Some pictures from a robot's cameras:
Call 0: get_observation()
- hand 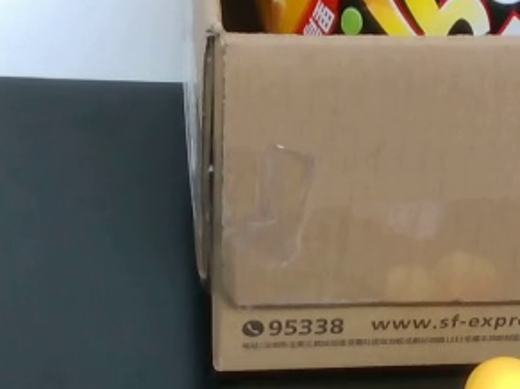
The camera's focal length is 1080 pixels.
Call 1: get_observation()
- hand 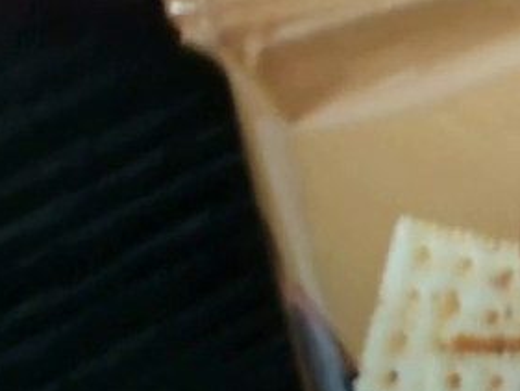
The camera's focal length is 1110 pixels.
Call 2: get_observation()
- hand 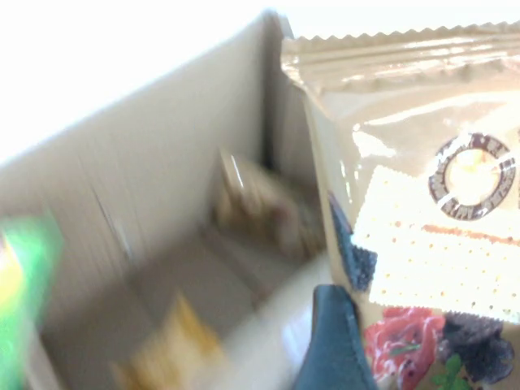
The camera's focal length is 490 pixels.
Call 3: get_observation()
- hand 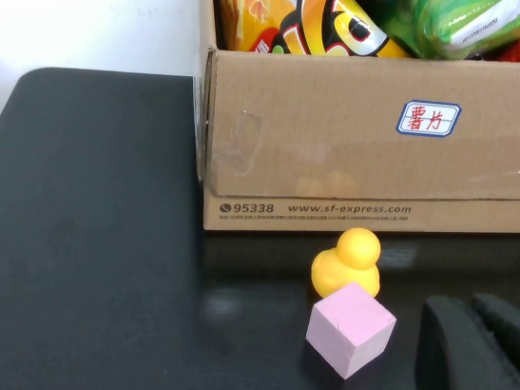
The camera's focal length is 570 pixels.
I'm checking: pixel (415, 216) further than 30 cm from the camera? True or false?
True

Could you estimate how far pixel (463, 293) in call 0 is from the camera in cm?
42.0 cm

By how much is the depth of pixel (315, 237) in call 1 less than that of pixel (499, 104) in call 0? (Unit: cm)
26.7 cm

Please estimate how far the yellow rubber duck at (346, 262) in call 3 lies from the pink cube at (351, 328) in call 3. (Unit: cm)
6.1 cm

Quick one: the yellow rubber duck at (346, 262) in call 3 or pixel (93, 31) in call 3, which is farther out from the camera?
Pixel (93, 31) in call 3

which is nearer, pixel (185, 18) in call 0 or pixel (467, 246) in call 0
Pixel (467, 246) in call 0

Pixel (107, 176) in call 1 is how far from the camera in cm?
11.6 cm

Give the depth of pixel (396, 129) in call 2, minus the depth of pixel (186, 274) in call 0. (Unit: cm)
-38.4 cm

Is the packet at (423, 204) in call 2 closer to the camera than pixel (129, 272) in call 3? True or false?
True

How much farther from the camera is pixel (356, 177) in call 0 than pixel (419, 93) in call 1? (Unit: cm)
28.1 cm

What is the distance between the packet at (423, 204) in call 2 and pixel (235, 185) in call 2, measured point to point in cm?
36.9 cm

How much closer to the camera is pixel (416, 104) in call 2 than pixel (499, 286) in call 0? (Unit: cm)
31.0 cm

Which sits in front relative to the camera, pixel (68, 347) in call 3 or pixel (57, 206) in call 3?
Pixel (68, 347) in call 3

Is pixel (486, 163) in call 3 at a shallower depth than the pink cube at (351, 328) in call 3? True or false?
False

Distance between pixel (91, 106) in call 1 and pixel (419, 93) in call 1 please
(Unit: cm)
3.5 cm

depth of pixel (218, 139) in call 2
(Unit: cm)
42.9 cm

